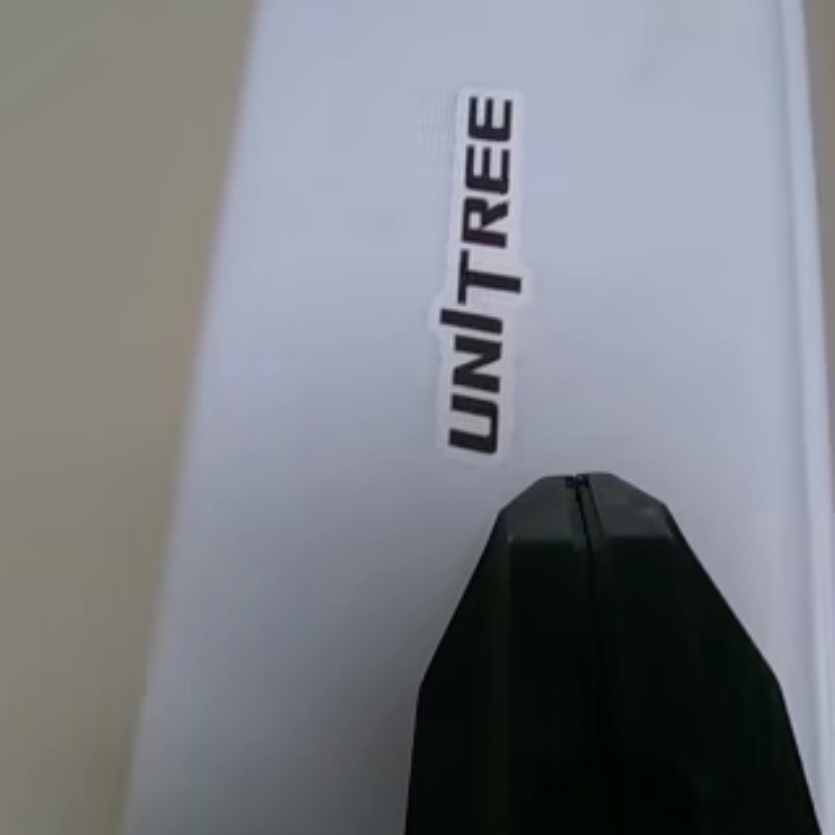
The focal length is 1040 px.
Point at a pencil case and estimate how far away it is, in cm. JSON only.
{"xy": [527, 158], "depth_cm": 16.4}
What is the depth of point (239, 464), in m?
0.146
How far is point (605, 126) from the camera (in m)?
0.167
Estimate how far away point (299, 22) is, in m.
0.172
